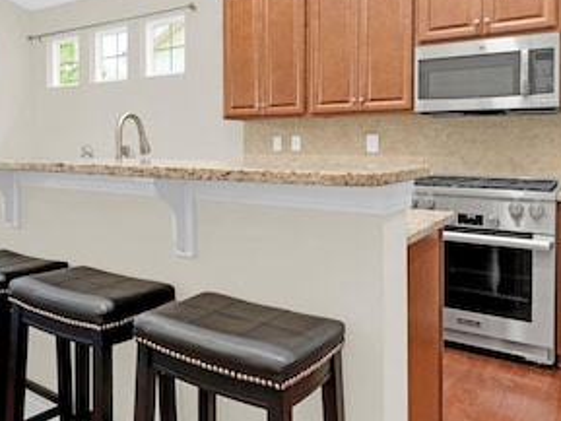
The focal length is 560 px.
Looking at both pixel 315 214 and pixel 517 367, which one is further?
pixel 517 367

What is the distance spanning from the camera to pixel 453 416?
2.70m

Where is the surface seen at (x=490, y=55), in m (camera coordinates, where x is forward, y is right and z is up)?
(3.28, 1.14, 0.88)

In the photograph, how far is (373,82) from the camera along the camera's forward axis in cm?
374

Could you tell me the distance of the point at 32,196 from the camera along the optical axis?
2324mm

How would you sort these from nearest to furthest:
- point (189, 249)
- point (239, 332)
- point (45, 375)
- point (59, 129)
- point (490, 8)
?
point (239, 332) → point (189, 249) → point (45, 375) → point (490, 8) → point (59, 129)

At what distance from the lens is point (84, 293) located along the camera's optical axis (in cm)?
165

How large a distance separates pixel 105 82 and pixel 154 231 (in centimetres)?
413

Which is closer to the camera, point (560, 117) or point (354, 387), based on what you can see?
point (354, 387)

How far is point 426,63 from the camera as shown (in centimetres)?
346

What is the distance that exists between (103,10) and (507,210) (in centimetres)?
428

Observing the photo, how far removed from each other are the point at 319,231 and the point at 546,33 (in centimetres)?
227

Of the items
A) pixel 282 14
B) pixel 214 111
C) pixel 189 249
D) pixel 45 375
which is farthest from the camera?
pixel 214 111

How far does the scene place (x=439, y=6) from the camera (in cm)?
336

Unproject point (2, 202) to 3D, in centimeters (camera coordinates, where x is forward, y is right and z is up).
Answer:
(242, -129, 4)

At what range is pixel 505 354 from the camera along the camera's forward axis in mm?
3382

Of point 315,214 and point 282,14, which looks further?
point 282,14

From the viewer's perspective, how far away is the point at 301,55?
13.1 ft

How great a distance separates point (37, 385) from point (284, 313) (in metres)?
1.34

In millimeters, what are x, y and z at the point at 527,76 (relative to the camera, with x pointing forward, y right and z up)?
(3208, 1304, 739)

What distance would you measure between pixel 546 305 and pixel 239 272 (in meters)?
2.13

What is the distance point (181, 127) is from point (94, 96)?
135 cm

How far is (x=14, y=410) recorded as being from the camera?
1790mm
